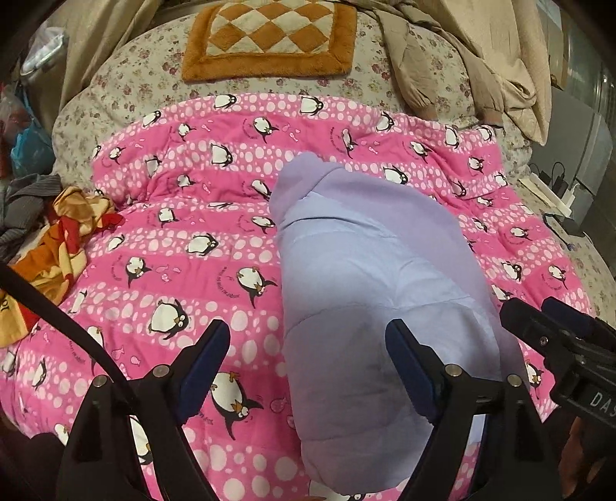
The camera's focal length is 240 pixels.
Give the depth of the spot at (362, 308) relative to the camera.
Around 15 centimetres.
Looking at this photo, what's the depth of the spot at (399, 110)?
The spot at (399, 110) sits about 47 centimetres away.
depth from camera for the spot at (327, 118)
The depth is 42 centimetres.
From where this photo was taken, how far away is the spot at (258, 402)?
The camera is 18 centimetres from the spot at (258, 402).
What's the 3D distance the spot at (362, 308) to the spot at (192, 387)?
Close to 11 centimetres.
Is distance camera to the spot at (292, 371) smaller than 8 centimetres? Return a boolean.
false
